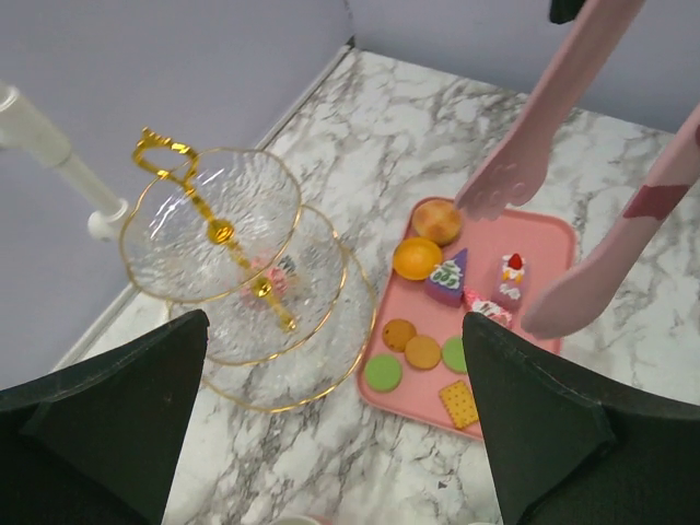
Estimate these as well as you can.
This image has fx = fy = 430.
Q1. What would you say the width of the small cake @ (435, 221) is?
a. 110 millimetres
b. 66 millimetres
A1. b.

